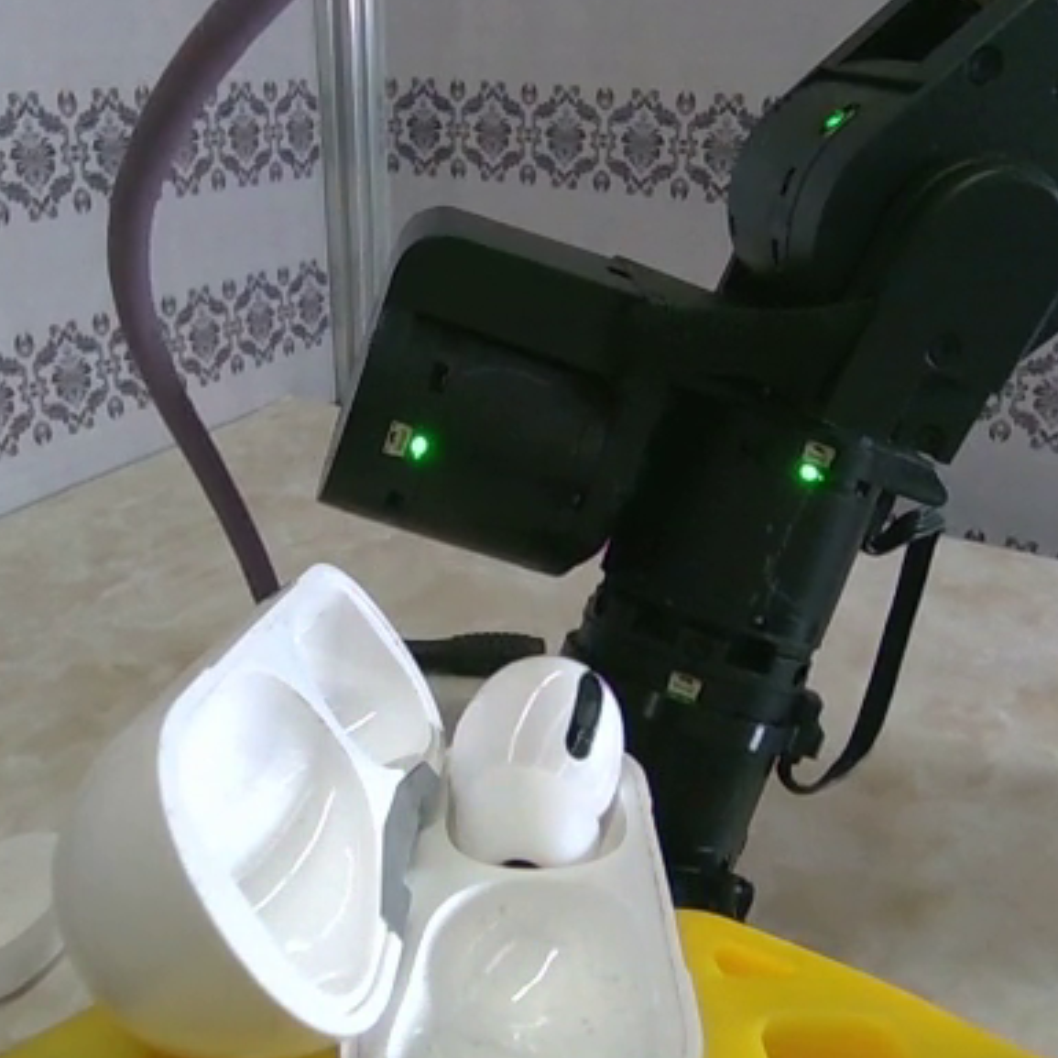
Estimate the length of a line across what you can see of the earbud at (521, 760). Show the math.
Actual span ≈ 1.5 cm
Opposite edges: (449, 757), (621, 765)
Span in the image = √((621 - 449)² + (765 - 757)²) = 172 px
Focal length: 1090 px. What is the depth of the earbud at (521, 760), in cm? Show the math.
Depth = focal length · actual span / span in the image = 1090 · 1.5 / 172 = 9.5 cm
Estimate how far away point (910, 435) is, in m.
0.215
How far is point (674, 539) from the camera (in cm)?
24.6
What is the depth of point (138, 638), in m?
0.537
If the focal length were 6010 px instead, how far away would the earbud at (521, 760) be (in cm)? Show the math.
Depth = focal length · actual span / span in the image = 6010 · 1.5 / 172 = 52.4 cm
